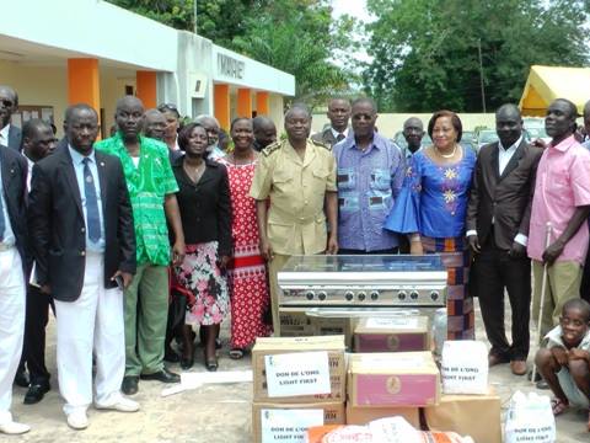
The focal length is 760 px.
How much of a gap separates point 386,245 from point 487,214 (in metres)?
0.74

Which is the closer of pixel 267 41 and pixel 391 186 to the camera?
pixel 391 186

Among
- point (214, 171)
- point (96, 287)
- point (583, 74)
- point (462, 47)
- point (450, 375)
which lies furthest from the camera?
point (462, 47)

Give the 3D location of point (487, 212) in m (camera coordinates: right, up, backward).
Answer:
(1.36, 0.06, -5.30)

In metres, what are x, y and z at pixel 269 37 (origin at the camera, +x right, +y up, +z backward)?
(-0.88, 6.46, -26.77)

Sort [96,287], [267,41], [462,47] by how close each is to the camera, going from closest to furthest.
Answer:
[96,287]
[267,41]
[462,47]

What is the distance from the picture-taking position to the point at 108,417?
4783 mm

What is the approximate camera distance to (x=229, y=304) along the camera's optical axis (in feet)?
19.1

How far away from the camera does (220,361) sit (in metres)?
5.92

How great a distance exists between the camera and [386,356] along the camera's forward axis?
386 centimetres

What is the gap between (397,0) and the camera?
43.3 meters

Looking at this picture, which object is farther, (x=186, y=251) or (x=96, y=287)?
(x=186, y=251)

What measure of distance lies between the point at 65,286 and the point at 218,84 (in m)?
16.5

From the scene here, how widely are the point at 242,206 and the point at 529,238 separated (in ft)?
6.85

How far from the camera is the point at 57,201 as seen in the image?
14.9 ft

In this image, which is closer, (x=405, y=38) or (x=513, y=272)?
(x=513, y=272)

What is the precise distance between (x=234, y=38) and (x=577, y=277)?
78.7ft

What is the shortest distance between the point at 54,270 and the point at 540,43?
37.1 metres

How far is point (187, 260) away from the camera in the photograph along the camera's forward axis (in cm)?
563

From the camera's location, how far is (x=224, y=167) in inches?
219

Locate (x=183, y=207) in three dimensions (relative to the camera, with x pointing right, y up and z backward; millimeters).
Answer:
(-792, 101, -5469)

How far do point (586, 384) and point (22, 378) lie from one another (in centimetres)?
380

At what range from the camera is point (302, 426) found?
150 inches
